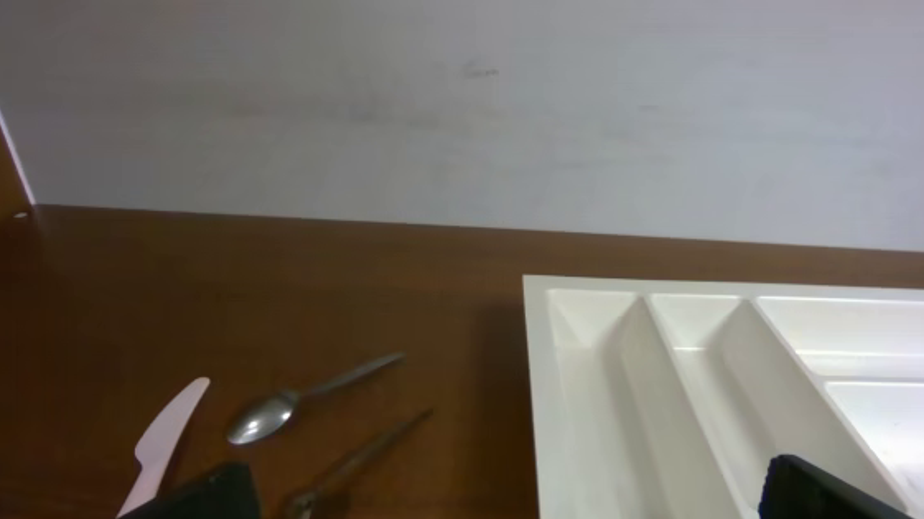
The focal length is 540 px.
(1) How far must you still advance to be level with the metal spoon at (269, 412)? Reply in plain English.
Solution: Roughly 19.1 cm ahead of the tips.
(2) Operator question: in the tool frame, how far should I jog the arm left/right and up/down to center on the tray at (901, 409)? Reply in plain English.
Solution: Aligning the claw with the tray at (901, 409) in the gripper frame takes 26.3 cm right and 15.4 cm down.
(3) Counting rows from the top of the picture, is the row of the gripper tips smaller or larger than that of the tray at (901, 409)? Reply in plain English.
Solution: The row number is larger for the gripper tips.
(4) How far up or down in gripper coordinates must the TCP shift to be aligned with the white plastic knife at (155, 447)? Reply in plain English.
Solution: The gripper should go 14.6 cm down.
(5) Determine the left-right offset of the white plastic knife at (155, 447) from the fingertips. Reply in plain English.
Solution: Just about 21.2 cm left.
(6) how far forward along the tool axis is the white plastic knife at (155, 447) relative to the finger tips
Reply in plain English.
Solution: About 17.1 cm.
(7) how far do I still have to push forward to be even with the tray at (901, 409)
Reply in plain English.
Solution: 22.0 cm in the pointing direction.
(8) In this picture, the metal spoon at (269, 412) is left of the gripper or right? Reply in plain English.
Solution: Left, as far as I can tell.
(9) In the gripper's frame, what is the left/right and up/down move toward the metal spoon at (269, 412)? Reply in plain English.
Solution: It's 15.0 cm left and 13.5 cm down in the gripper's frame.
